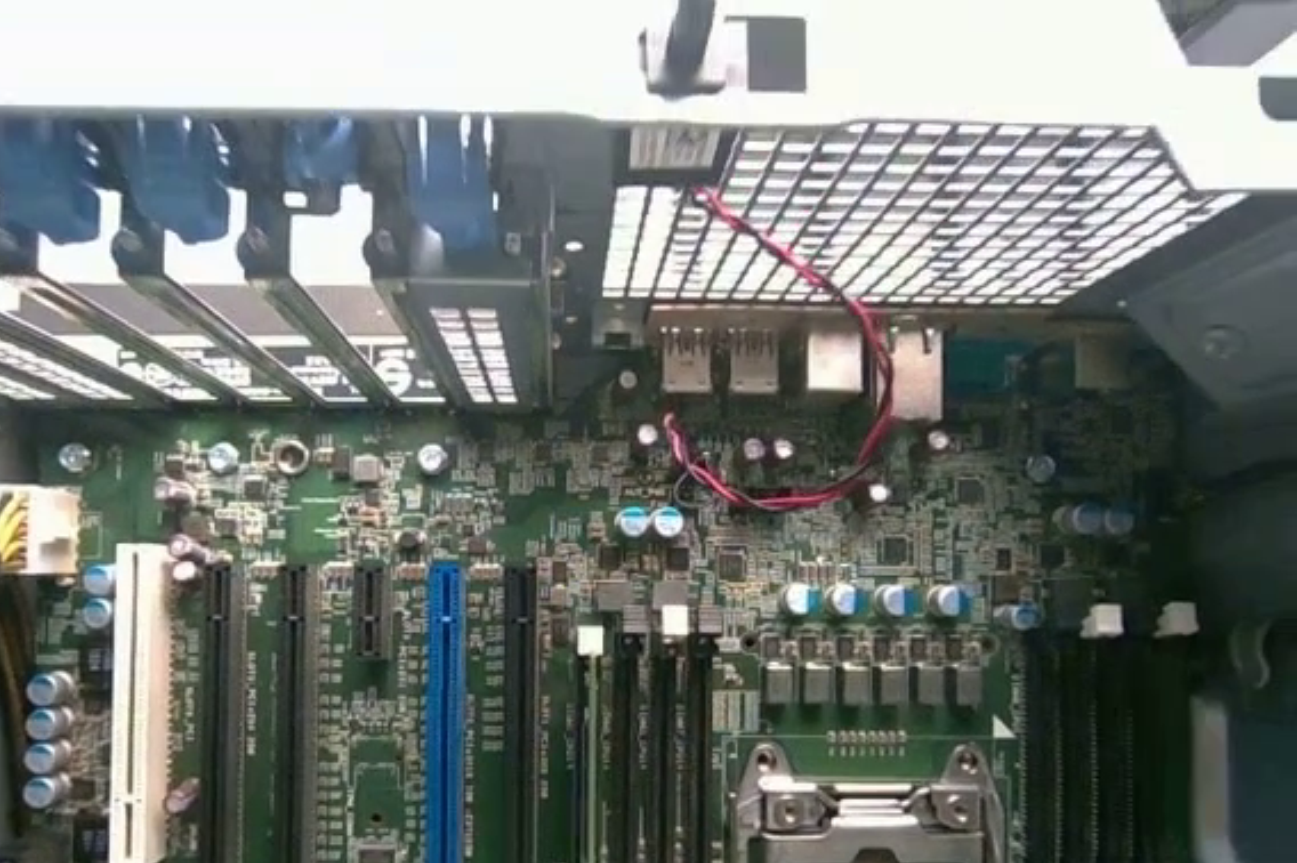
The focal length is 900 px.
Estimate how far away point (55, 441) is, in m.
0.253
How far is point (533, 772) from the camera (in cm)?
24.5
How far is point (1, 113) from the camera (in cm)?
10.5
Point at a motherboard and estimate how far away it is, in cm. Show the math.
Location: (387, 670)
Edge pixels: (38, 742), (1039, 682)
Size in the image = √((1039 − 38)² + (742 − 682)²) = 1003 px
Actual size ≈ 27.7 cm
Distance = focal length × actual size / size in the image = 900 × 27.7 / 1003 = 24.9 cm
